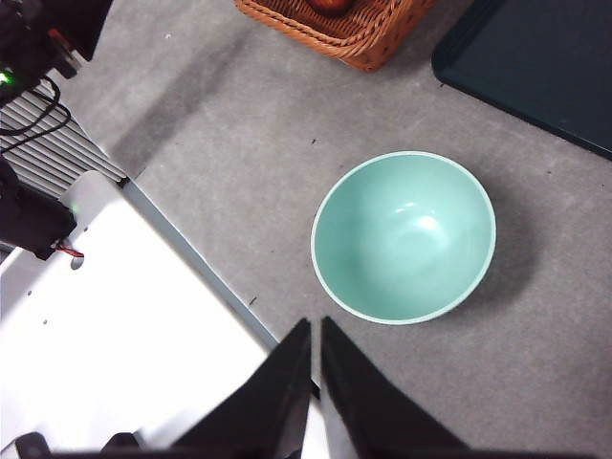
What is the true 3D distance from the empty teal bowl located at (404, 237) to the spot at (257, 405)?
27.2 cm
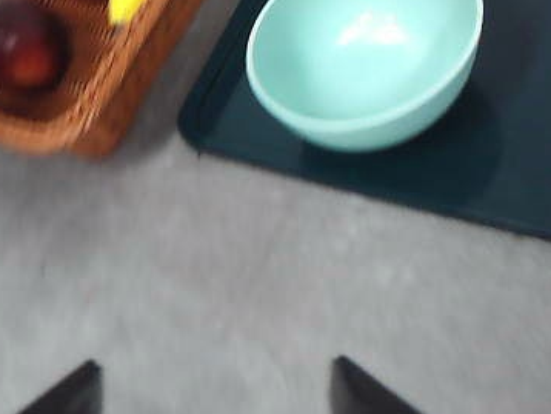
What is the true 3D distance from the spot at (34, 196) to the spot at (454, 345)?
28.7 cm
